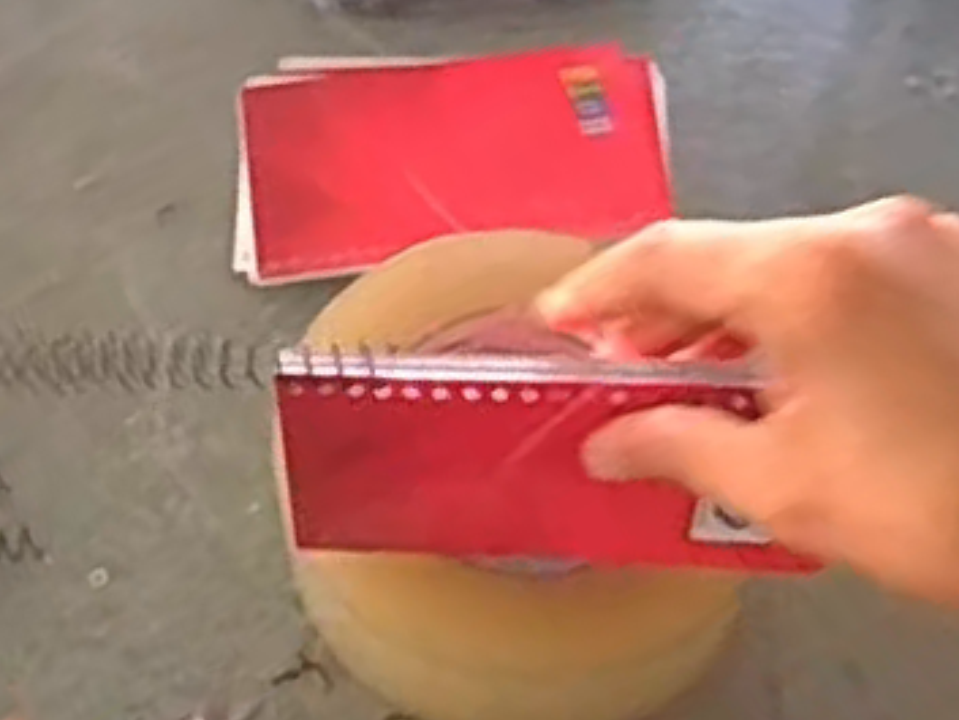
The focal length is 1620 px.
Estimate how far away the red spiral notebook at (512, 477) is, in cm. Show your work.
Edge pixels: (293, 543), (817, 564)
Real size ≈ 12.2 cm
Apparent size = √((817 - 293)² + (564 - 543)²) = 524 px
Depth = focal length · real size / apparent size = 1620 · 12.2 / 524 = 37.7 cm
